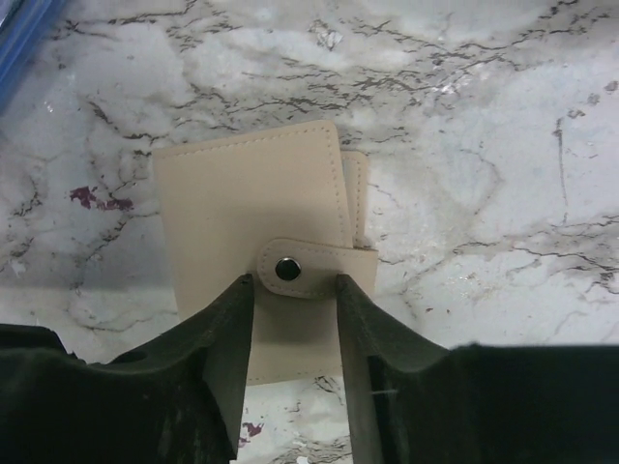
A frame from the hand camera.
In the real scene, point (293, 30) and point (314, 53) are separated by one centimetre, point to point.
In this image, the depth of point (144, 279) is roughly sixteen centimetres.
The camera is separated from point (293, 30) by fourteen centimetres.
The distance between the lens and point (338, 116) is fifteen centimetres.
